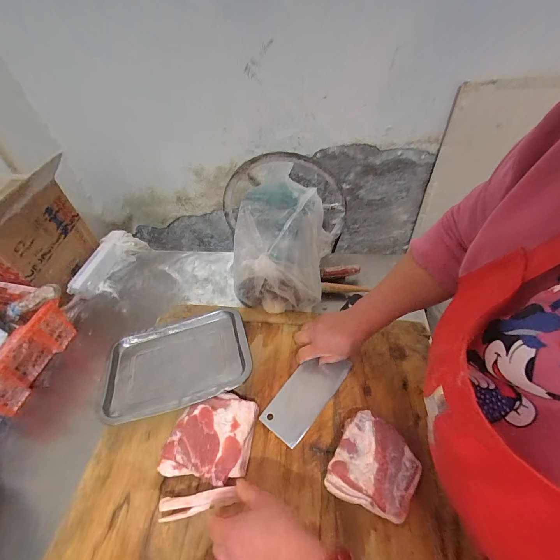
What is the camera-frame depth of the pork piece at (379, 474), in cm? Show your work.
Edge pixels: (337, 447), (418, 483)
True size across the line of sight ≈ 12.7 cm
Apparent size = sqrt((418 - 337)^2 + (483 - 447)^2) = 89 px
Focal length ≈ 300 px
Distance from the camera = focal length * true size / apparent size = 300 * 12.7 / 89 = 42.8 cm
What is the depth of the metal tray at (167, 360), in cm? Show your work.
Edge pixels: (103, 389), (249, 346)
True size across the line of sight ≈ 28.0 cm
Apparent size = sqrt((249 - 103)^2 + (389 - 346)^2) = 152 px
Distance from the camera = focal length * true size / apparent size = 300 * 28.0 / 152 = 55.3 cm
